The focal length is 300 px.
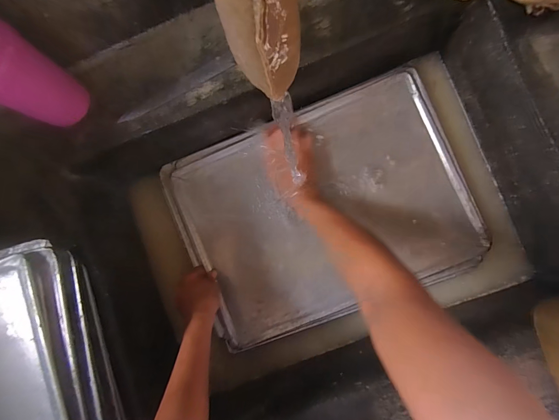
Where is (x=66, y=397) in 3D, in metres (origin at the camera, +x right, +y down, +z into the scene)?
(-0.232, 0.204, 0.331)

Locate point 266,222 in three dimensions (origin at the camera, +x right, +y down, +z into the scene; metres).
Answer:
(-0.023, 0.022, 0.537)

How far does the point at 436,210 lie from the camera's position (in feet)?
1.664

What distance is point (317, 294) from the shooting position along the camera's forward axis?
521 mm

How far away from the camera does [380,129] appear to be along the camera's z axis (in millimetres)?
521

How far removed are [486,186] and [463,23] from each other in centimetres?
25.9

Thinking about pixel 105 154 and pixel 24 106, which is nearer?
pixel 24 106

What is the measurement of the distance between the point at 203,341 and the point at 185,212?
23.0cm

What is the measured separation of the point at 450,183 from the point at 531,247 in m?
0.163

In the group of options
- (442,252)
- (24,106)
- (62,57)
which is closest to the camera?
(24,106)

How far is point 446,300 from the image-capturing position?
1.713ft

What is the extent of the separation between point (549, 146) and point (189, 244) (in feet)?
1.804

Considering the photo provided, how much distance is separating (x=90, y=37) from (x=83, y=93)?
7.6cm

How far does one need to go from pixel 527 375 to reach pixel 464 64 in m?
0.445

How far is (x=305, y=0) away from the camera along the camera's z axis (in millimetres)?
420

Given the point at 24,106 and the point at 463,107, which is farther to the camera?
the point at 463,107

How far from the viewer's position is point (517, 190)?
1.534ft

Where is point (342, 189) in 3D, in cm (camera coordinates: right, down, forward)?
(10.9, -3.5, 52.3)

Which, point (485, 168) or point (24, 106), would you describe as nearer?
point (24, 106)

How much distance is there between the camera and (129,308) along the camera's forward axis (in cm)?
47.2

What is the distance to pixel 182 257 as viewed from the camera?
0.567 metres

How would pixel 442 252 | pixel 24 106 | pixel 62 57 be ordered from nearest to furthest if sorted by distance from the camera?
1. pixel 24 106
2. pixel 62 57
3. pixel 442 252

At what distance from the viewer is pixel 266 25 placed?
10.9 centimetres
